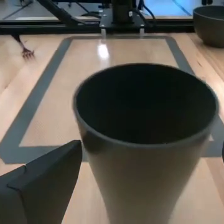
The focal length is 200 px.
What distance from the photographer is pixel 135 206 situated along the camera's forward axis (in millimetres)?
103

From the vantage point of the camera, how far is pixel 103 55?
18.11 inches

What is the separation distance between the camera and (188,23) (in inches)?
22.46

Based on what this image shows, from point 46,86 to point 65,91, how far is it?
40mm

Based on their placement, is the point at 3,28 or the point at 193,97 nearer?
the point at 193,97

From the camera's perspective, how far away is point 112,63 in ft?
1.403

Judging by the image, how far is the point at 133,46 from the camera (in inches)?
19.56

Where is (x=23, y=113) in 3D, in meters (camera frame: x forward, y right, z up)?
(0.313, -0.129, -0.001)

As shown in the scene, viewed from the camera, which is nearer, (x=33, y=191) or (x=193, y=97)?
(x=33, y=191)

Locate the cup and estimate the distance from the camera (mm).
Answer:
(146, 134), 143 mm

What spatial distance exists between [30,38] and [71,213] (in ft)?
1.638

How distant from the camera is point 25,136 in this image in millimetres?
274

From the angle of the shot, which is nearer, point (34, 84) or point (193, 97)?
point (193, 97)

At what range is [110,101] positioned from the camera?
0.422 feet

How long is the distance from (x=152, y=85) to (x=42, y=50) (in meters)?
0.435

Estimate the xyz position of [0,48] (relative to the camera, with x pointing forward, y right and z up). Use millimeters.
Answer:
(516, -263, 153)

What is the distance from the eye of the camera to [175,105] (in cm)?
12.3

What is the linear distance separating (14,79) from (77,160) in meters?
0.342
